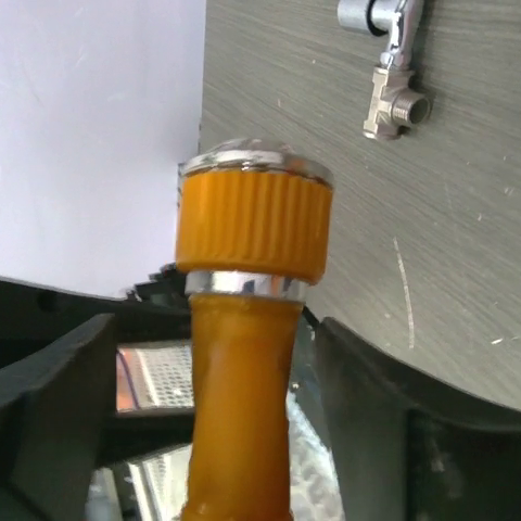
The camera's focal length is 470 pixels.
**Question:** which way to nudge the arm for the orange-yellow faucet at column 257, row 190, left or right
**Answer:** Right

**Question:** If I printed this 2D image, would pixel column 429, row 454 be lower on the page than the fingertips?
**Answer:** Yes

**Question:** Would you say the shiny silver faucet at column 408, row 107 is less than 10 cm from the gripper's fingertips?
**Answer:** No

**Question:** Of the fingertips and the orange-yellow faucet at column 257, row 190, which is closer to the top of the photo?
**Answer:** The orange-yellow faucet at column 257, row 190

